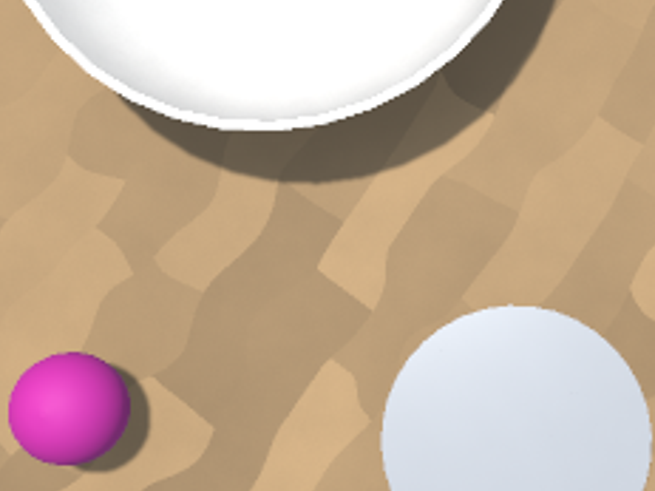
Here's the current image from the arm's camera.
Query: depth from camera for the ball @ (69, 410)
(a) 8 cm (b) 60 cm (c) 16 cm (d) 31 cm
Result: (d)
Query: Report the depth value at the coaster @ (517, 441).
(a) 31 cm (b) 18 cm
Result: (a)
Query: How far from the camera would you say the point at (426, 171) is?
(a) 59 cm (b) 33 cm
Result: (b)
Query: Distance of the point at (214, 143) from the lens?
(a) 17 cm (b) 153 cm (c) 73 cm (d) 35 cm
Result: (d)
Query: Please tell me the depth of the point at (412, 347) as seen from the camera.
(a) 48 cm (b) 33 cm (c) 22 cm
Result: (b)
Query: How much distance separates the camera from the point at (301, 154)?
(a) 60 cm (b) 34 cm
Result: (b)
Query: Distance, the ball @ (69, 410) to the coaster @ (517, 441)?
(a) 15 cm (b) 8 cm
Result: (a)
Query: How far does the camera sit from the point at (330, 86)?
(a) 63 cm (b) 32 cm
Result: (b)
